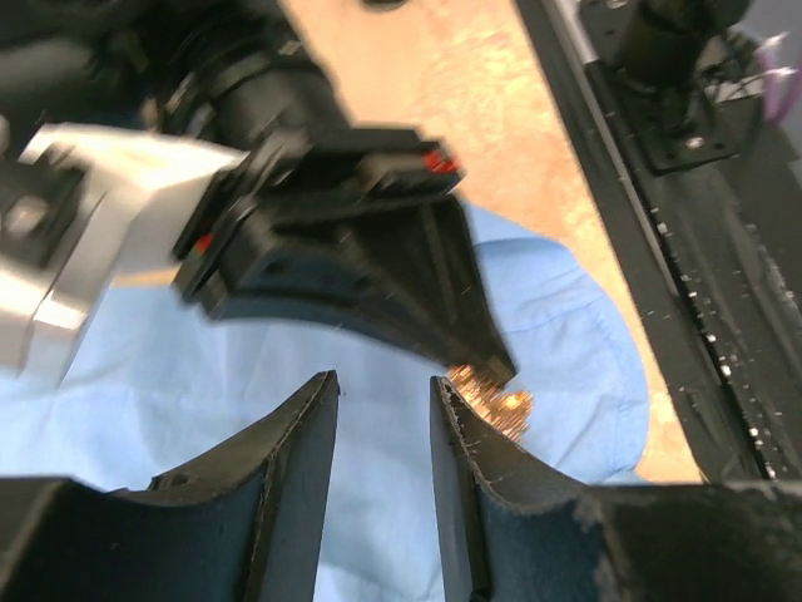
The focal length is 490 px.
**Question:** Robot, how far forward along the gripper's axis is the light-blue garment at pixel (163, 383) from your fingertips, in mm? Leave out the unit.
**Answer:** 107

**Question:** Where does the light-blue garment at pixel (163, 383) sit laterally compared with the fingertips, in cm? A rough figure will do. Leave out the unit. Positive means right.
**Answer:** -16

